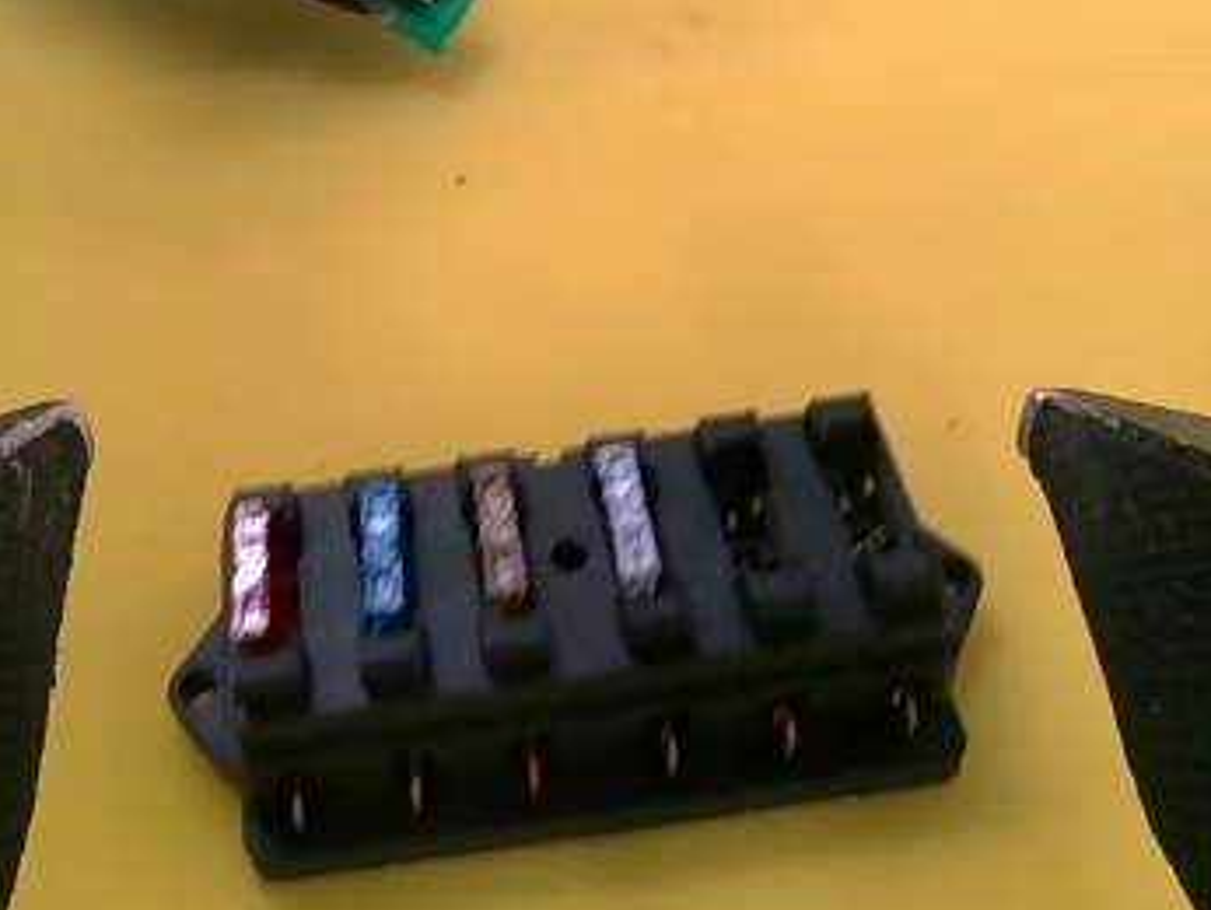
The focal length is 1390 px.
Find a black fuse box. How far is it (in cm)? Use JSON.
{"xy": [768, 670], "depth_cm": 16.5}
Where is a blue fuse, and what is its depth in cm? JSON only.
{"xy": [379, 505], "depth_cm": 17.8}
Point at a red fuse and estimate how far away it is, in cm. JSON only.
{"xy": [264, 565], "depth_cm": 17.4}
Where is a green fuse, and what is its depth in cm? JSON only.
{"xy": [425, 22], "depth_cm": 27.6}
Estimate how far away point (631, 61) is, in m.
0.278
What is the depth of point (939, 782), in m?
0.176
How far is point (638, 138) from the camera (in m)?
0.263
